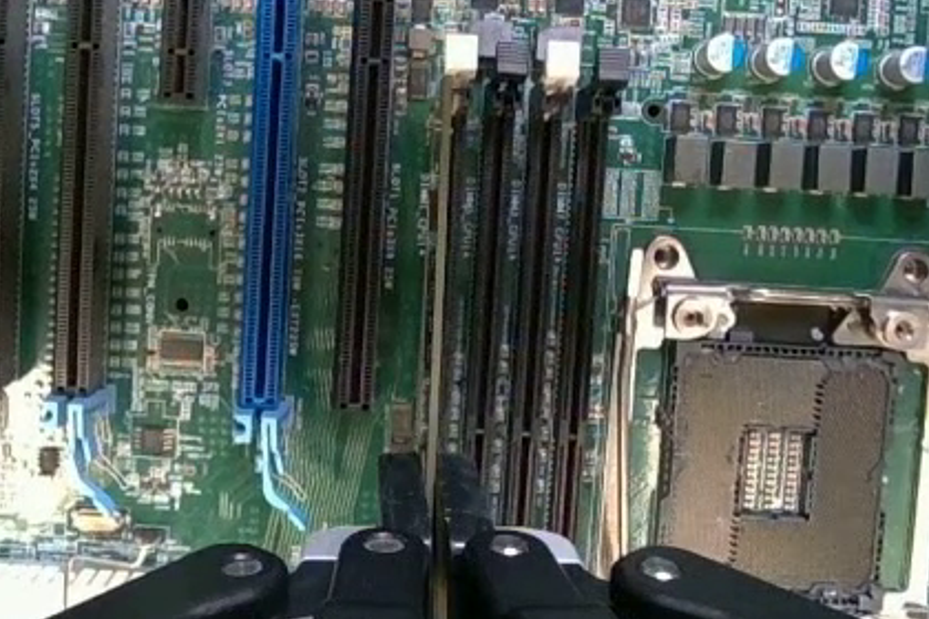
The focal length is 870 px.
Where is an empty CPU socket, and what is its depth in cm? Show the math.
Location: (781, 458)
Opposite edges: (666, 455), (882, 475)
Apparent span = sqrt((882 - 666)^2 + (475 - 455)^2) = 217 px
Real span ≈ 4.9 cm
Distance = focal length * real span / apparent span = 870 * 4.9 / 217 = 19.6 cm
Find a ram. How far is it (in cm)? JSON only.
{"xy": [436, 268], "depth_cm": 18.7}
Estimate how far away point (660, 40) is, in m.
0.190
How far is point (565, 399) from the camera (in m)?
0.192
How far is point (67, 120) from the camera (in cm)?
18.3
